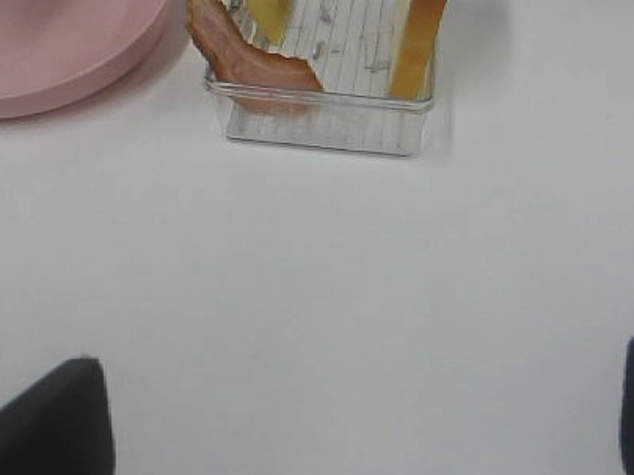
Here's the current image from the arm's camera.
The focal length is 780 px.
Prompt: Depth to the surface at (305, 286), please. A rough figure will do. Reply in plain English.
Response: It's about 42 cm away.

Prompt: Of the surface at (149, 170) and the surface at (259, 334), is the latter farther from the camera? (yes/no)
Response: no

Prompt: At what distance from the camera does the surface at (316, 452) appear? A rough figure will do. Reply in plain English.
Response: 36 cm from the camera.

Prompt: Say the depth of the surface at (375, 408). A rough figure will do. Reply in plain English.
Response: The surface at (375, 408) sits about 38 cm away.

Prompt: How far is the surface at (233, 334) from where the picture was taken? A rough figure will do. Reply in plain English.
Response: Approximately 40 cm.

Prompt: How far back from the lens is the surface at (385, 408)? A rough figure will do. Reply in plain English.
Response: Close to 38 cm.

